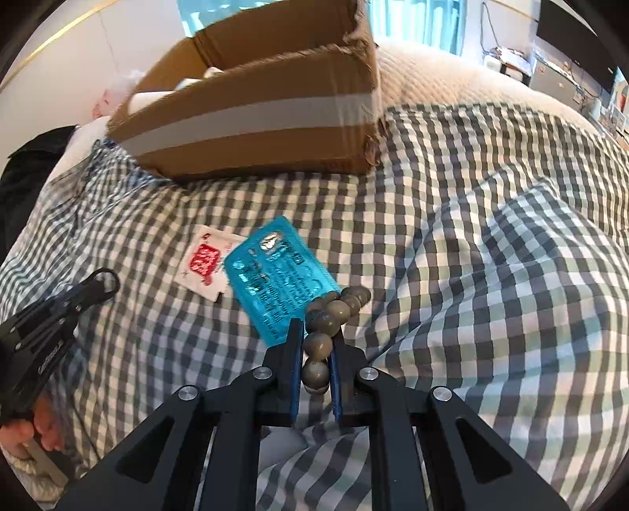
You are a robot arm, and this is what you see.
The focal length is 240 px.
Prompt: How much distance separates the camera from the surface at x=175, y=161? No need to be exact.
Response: Around 8 inches.

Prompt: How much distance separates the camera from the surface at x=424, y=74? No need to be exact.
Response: Around 10 inches.

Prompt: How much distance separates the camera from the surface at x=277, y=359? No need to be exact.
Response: Around 4 inches.

